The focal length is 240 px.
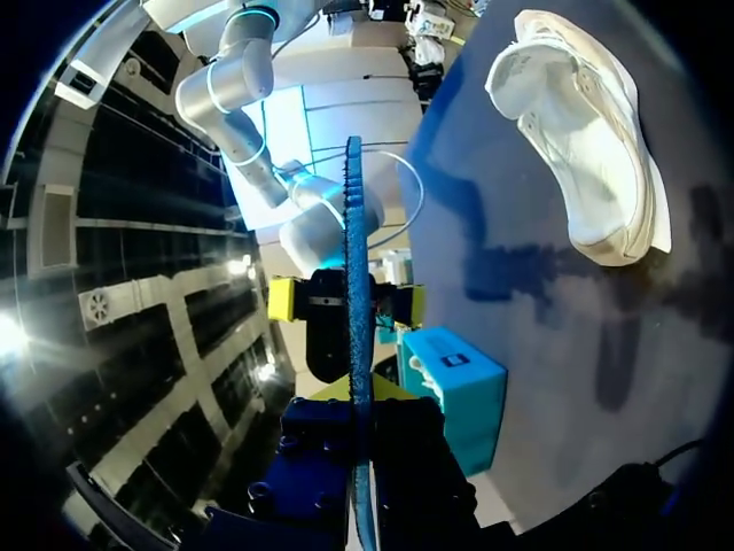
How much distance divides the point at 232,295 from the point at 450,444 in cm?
533.0

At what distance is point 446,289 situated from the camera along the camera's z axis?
67.2 cm

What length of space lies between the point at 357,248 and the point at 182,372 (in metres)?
4.55

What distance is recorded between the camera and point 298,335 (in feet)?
8.74

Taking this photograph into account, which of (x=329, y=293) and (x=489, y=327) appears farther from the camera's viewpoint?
(x=489, y=327)

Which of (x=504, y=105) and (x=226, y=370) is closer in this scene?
(x=504, y=105)

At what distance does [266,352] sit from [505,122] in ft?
20.78

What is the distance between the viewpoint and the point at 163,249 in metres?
2.96

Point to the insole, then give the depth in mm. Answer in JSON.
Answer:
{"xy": [357, 264], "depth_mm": 82}

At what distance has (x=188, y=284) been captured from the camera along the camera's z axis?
354.7 centimetres

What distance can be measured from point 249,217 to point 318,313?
1851 mm

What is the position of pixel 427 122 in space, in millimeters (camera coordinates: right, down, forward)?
(177, -450, 565)

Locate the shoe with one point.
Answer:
(591, 138)

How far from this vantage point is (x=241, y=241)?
5145mm

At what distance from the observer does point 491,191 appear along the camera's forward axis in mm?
374

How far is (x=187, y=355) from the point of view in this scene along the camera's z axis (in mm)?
3251

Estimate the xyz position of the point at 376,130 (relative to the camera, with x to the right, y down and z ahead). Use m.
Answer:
(0.114, -1.441, 1.998)

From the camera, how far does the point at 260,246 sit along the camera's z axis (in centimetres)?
224.9

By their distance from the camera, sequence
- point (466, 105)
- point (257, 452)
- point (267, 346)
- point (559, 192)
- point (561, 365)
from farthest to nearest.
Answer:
point (267, 346)
point (257, 452)
point (466, 105)
point (561, 365)
point (559, 192)
